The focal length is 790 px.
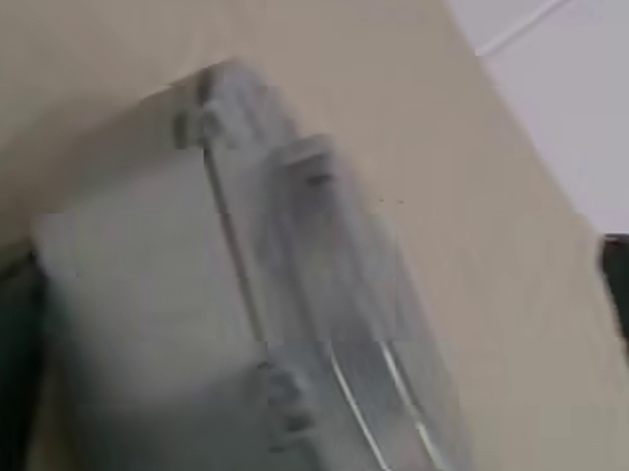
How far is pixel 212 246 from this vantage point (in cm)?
8.8

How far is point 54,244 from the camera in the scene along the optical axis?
93 millimetres

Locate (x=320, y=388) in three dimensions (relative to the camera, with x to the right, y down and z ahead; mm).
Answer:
(1, 16, 84)

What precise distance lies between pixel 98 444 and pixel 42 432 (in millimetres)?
16

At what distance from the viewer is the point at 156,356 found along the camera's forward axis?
88 mm

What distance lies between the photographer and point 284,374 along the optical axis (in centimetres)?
8.3

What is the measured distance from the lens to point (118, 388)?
3.52 inches

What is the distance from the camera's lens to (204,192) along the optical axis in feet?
0.294

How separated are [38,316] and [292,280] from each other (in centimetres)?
3.1

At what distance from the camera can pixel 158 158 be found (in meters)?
0.092

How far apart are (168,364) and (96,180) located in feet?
0.083

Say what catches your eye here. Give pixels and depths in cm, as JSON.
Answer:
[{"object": "motor housing", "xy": [130, 342], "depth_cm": 8.9}, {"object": "lid", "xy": [332, 304], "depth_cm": 8.7}]

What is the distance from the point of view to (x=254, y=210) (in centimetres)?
9.0

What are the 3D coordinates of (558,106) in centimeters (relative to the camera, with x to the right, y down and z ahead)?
(20.0, -10.7, 65.2)

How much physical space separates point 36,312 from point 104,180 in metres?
0.018
